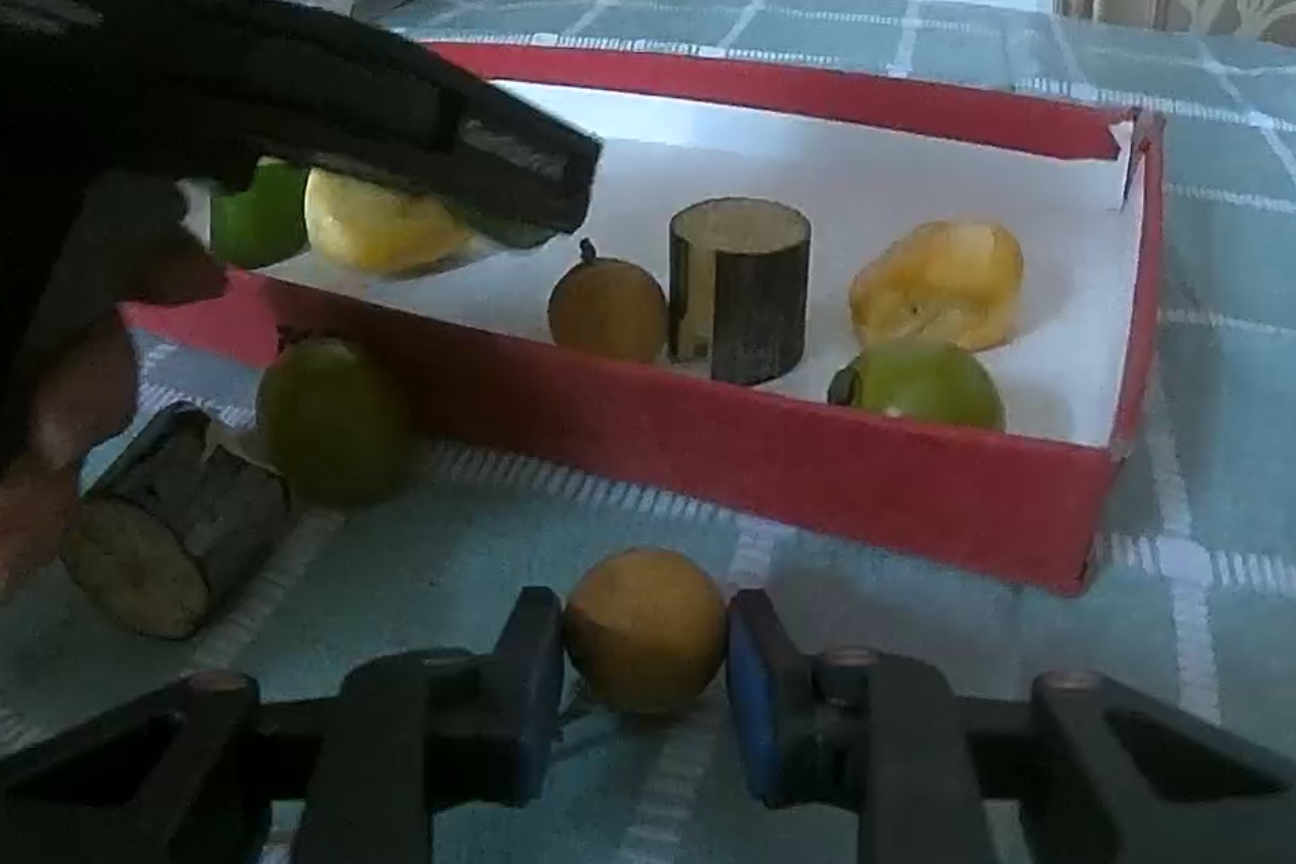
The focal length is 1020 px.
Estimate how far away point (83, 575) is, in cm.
17.8
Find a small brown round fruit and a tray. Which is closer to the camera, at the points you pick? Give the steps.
Small brown round fruit: at (646, 628), depth: about 12.8 cm
Tray: at (810, 455), depth: about 18.9 cm
Depths: 12.8 < 18.9
Closer to the camera: small brown round fruit
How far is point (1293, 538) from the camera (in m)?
0.190
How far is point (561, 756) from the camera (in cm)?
15.9
